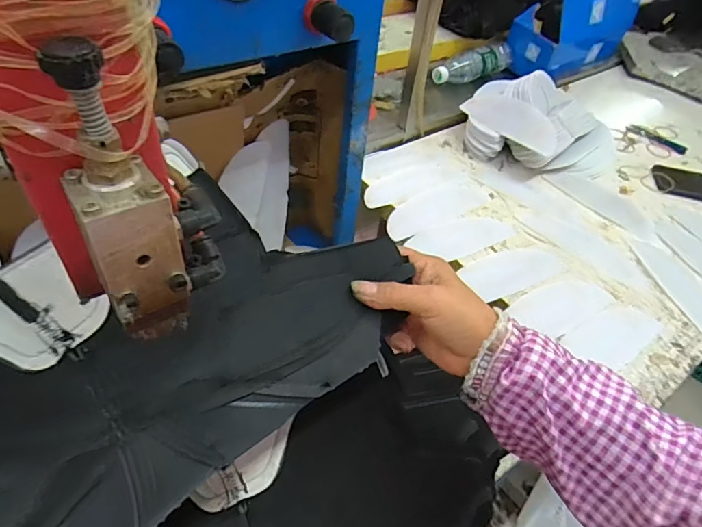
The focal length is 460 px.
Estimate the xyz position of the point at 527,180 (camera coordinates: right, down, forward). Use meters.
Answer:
(0.303, -0.142, 0.796)

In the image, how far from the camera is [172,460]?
0.28m

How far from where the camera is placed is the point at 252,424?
1.021ft

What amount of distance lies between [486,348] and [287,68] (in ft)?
1.32

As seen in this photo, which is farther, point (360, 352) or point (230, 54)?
point (230, 54)

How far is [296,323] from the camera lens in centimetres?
34.6

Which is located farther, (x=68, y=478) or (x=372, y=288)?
(x=372, y=288)

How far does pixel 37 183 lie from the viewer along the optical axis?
194mm

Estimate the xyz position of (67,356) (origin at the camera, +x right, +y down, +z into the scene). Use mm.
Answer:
(-178, 58, 291)

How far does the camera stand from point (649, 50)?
1.22 metres

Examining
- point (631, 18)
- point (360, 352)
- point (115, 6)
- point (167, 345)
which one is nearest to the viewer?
point (115, 6)

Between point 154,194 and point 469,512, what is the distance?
1.330ft

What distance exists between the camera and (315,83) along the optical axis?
0.60 m

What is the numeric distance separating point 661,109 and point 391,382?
0.98 meters

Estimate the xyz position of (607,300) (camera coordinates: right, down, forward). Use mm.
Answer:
(343, 49, 619)

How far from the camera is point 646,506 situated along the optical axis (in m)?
0.31

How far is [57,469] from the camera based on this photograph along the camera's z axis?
0.27 m

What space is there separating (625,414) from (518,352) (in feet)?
0.27

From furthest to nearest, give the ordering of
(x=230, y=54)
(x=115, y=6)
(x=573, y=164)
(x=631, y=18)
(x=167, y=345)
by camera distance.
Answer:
1. (x=631, y=18)
2. (x=573, y=164)
3. (x=230, y=54)
4. (x=167, y=345)
5. (x=115, y=6)

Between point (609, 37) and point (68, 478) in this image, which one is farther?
point (609, 37)

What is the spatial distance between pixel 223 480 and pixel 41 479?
0.12 metres

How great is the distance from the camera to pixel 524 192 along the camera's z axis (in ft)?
2.53

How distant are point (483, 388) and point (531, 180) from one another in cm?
55.0
